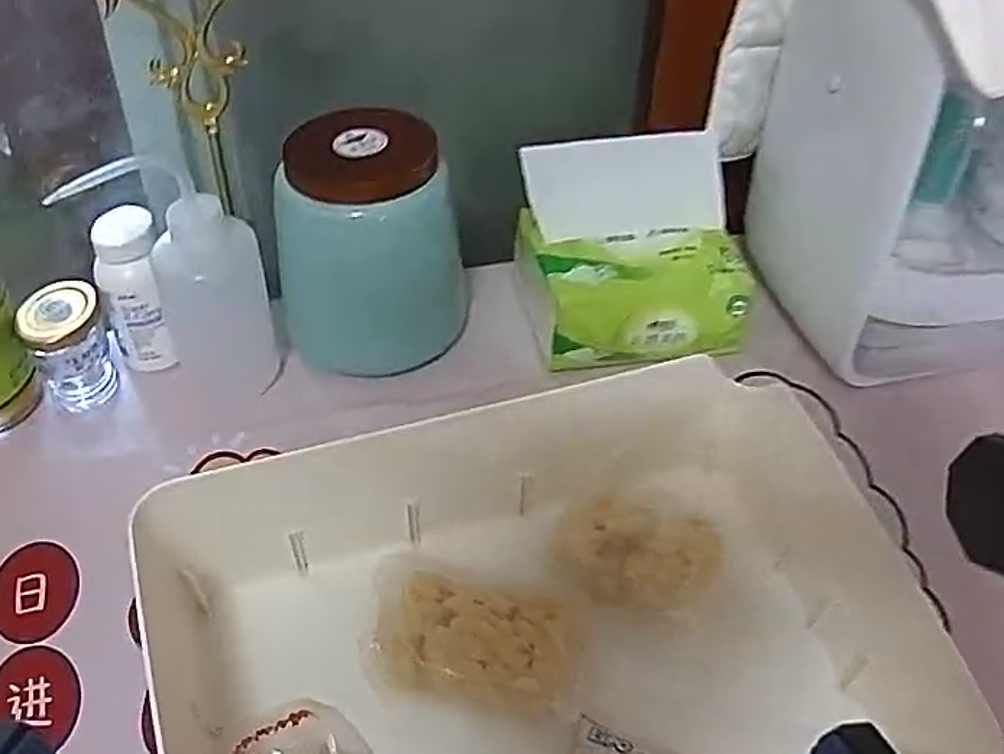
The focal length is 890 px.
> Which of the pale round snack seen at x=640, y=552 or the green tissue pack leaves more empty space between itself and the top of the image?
the pale round snack
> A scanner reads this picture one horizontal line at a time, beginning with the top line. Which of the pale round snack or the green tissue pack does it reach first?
the green tissue pack
